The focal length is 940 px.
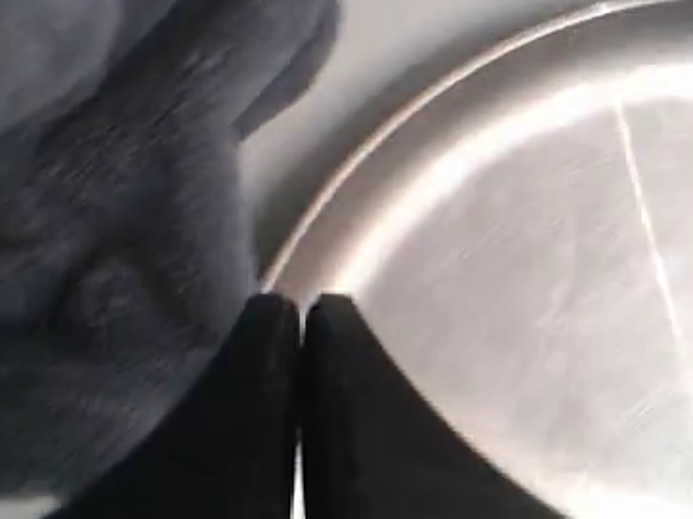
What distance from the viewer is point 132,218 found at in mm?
220

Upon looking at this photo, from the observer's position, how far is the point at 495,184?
24.0cm

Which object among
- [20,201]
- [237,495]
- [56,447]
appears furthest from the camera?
[20,201]

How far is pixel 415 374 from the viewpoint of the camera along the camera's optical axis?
9.46 inches

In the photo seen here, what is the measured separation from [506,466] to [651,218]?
0.234 ft

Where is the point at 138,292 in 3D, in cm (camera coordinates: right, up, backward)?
(-4.8, -0.8, -21.7)

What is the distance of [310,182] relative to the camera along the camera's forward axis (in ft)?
0.79

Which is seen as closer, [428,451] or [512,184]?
[428,451]

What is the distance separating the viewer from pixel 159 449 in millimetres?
81

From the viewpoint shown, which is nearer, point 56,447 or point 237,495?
point 237,495

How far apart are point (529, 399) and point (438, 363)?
0.02 meters

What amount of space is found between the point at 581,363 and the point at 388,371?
6.10 inches

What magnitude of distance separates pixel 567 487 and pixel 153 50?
0.480 feet

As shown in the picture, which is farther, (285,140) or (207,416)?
(285,140)

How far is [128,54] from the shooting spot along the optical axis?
0.719 feet

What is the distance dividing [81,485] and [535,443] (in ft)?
0.36

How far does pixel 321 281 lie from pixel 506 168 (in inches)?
2.16

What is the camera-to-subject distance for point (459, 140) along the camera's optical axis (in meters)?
0.24

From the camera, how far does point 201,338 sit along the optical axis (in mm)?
211

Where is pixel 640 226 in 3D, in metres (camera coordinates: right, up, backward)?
(0.073, 0.009, -0.242)

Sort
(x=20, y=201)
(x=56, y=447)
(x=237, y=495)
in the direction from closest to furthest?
(x=237, y=495), (x=56, y=447), (x=20, y=201)

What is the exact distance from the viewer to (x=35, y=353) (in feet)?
0.69

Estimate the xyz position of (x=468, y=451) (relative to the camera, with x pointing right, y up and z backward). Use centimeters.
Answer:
(1.0, -1.6, -8.4)
